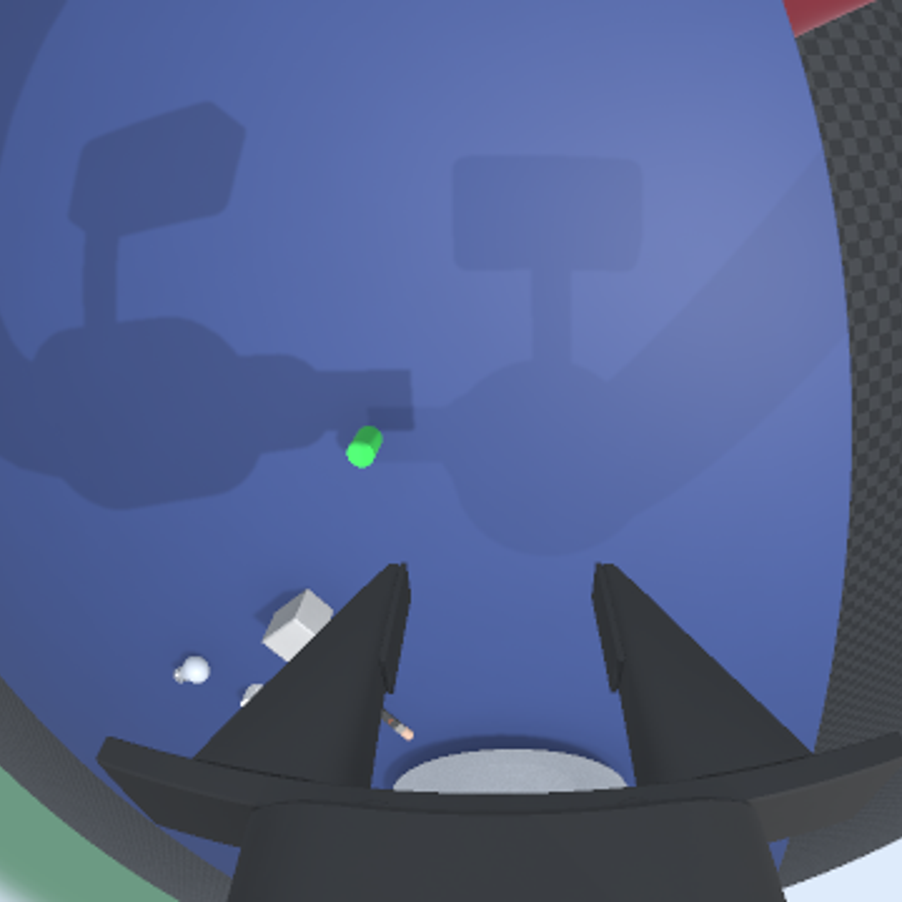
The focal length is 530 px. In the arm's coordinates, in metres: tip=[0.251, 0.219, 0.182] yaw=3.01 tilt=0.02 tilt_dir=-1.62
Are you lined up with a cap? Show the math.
Cap: pixel (364, 447)
Spot straight below the gripper: (501, 385)
Offset right in the picture: about -0.065 m
Offset up in the picture: about -0.024 m
Picture right, in the arm's axes = (cos(yaw), sin(yaw)) = (cos(3.01), sin(3.01)) = (-0.991, 0.131)
Picture up, in the arm's axes = (-sin(yaw), cos(yaw)) = (-0.131, -0.991)
Move = offset right * picture right + offset up * picture up = -0.065 * (-0.991, 0.131) + (-0.024) * (-0.131, -0.991) = (0.068, 0.015) m
New position = tip + move = (0.251, 0.219) + (0.068, 0.015) = (0.319, 0.234) m
Length of the move = sqrt(0.068^2 + 0.015^2) = 0.070 m
Lined up (within 0.02 m)? 0.070 >= 0.02, so no
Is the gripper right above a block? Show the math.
Block: pixel (296, 625)
Spot straight below the gripper: (501, 385)
Offset right in the picture: about -0.121 m
Offset up in the picture: about -0.134 m
Picture right, in the arm's axes = (cos(yaw), sin(yaw)) = (cos(3.01), sin(3.01)) = (-0.991, 0.131)
Picture up, in the arm's axes = (-sin(yaw), cos(yaw)) = (-0.131, -0.991)
Move = offset right * picture right + offset up * picture up = -0.121 * (-0.991, 0.131) + (-0.134) * (-0.131, -0.991) = (0.137, 0.117) m
New position = tip + move = (0.251, 0.219) + (0.137, 0.117) = (0.388, 0.336) m
Length of the move = sqrt(0.137^2 + 0.117^2) = 0.180 m
Lined up (within 0.02 m)? 0.180 >= 0.02, so no
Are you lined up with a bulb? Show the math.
Bulb: pixel (191, 670)
Spot straight below the gripper: (501, 385)
Offset right in the picture: about -0.233 m
Offset up in the picture: about -0.207 m
Picture right, in the arm's axes = (cos(yaw), sin(yaw)) = (cos(3.01), sin(3.01)) = (-0.991, 0.131)
Picture up, in the arm's axes = (-sin(yaw), cos(yaw)) = (-0.131, -0.991)
Move = offset right * picture right + offset up * picture up = -0.233 * (-0.991, 0.131) + (-0.207) * (-0.131, -0.991) = (0.258, 0.175) m
New position = tip + move = (0.251, 0.219) + (0.258, 0.175) = (0.509, 0.394) m
Length of the move = sqrt(0.258^2 + 0.175^2) = 0.312 m
Lined up (within 0.02 m)? 0.312 >= 0.02, so no
